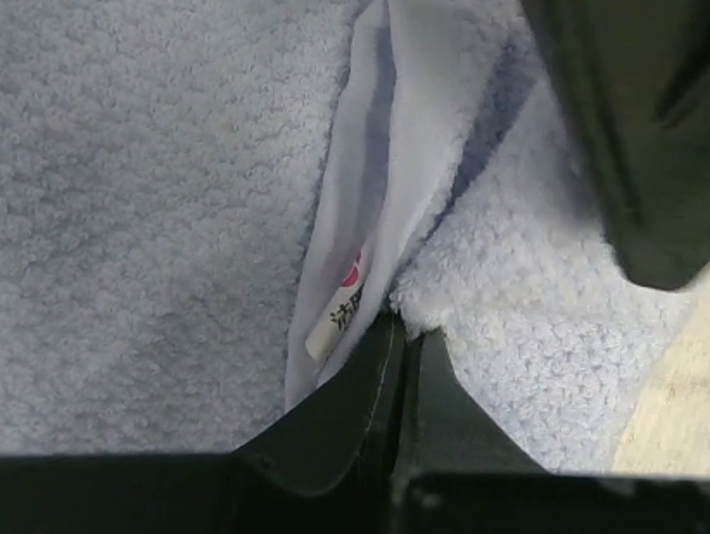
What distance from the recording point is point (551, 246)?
13.8 cm

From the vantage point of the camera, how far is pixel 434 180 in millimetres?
143

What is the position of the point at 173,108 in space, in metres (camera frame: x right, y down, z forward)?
(-0.033, -0.030, 0.130)

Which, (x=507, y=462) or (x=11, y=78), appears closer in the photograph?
(x=507, y=462)

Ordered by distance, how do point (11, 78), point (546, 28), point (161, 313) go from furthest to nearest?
point (161, 313) → point (11, 78) → point (546, 28)

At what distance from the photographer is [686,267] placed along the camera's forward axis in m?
0.102

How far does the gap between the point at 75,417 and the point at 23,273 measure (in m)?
0.030

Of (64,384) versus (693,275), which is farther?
(64,384)

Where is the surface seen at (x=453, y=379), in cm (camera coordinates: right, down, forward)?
(1.6, 1.8, 10.7)

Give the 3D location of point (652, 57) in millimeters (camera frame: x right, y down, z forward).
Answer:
(35, -24, 76)

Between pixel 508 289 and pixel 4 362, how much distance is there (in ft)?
0.315

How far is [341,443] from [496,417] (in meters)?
0.077

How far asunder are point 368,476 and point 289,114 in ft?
0.295

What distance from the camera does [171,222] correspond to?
0.136 m

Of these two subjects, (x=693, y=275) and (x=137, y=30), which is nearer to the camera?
(x=693, y=275)

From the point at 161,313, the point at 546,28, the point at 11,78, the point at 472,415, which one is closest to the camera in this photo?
the point at 546,28

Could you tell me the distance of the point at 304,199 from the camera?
149 mm

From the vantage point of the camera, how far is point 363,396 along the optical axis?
10.0 cm

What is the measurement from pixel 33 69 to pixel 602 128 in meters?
0.093

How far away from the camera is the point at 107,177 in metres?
0.128

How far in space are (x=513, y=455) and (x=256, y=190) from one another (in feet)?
0.279

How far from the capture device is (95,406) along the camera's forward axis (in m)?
0.138

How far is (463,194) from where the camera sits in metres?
0.145
